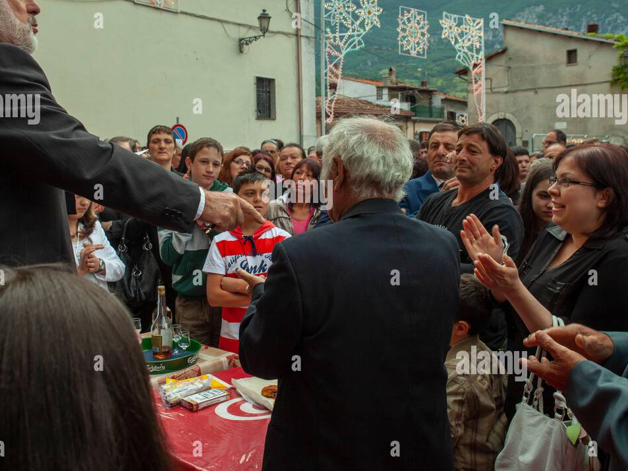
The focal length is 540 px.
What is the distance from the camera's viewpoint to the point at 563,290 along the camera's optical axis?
8.61ft

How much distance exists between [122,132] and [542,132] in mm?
22892

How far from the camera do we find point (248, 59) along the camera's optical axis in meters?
13.9

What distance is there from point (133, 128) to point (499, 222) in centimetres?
967

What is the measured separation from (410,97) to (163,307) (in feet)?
126

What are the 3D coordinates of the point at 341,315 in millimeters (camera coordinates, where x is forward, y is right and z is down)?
(1740, 88, 255)

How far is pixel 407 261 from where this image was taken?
1.84m

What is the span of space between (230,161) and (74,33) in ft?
21.9

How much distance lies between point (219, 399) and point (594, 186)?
2119mm

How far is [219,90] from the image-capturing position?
13.2m

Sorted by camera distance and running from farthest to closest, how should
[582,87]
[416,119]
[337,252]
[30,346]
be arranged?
[416,119], [582,87], [337,252], [30,346]

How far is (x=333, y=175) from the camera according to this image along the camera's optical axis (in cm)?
201

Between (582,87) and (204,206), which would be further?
(582,87)

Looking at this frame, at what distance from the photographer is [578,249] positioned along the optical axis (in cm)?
274

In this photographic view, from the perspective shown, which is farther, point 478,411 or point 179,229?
point 478,411

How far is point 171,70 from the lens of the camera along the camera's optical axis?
12164 millimetres

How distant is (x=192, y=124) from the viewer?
12.6m

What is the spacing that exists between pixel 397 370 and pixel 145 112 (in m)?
11.0

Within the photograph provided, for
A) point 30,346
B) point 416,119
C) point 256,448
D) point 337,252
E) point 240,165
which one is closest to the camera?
point 30,346

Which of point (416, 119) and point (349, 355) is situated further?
point (416, 119)

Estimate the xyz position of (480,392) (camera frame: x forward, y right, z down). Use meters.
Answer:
(2.46, 0.74, 0.70)

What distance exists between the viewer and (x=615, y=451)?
4.73ft

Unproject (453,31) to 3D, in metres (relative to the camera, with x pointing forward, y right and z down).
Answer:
(16.75, 4.32, -6.32)
